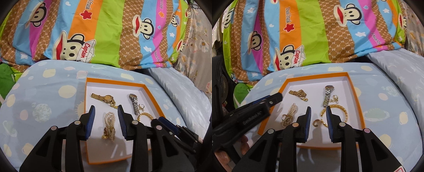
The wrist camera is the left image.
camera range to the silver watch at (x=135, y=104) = 218 mm.
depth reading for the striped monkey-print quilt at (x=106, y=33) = 371 mm.
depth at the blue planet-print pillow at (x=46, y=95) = 173 mm.
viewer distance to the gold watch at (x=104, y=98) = 211 mm.
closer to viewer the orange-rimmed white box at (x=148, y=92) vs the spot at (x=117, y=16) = The orange-rimmed white box at (x=148, y=92).
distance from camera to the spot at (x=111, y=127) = 152 mm.
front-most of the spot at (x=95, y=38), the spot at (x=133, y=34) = The spot at (x=95, y=38).
